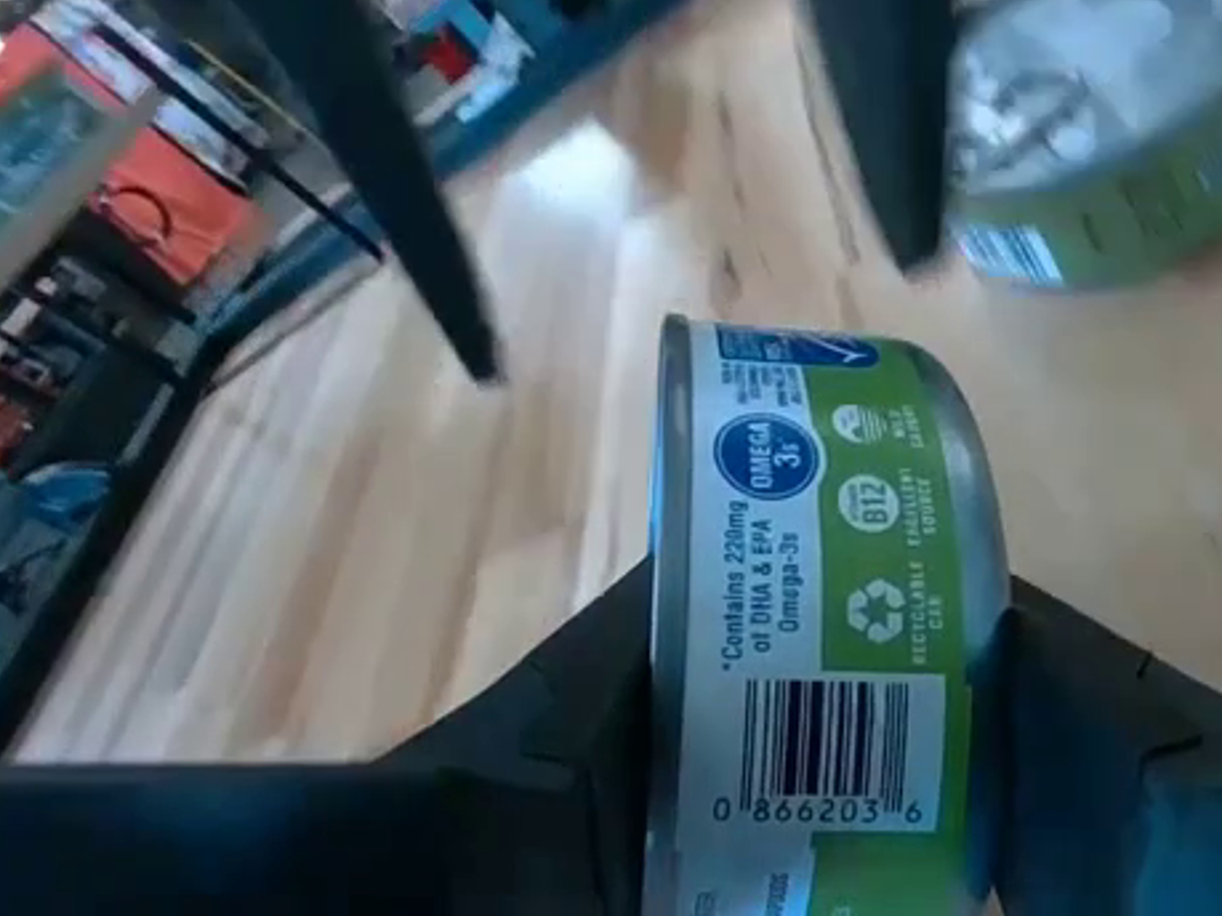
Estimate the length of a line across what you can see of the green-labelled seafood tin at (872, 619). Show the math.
Actual size ≈ 3.3 cm
Endpoints: (653, 616), (1002, 622)
Size in the image = √((1002 − 653)² + (622 − 616)²) = 349 px
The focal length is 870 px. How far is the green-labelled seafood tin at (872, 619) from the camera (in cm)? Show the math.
Distance from the camera = focal length × actual size / size in the image = 870 × 3.3 / 349 = 8.2 cm
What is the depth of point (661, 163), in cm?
36.1
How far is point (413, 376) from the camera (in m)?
0.39
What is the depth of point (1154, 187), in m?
0.16
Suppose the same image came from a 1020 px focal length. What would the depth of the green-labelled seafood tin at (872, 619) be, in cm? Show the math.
Distance from the camera = focal length × actual size / size in the image = 1020 × 3.3 / 349 = 9.6 cm
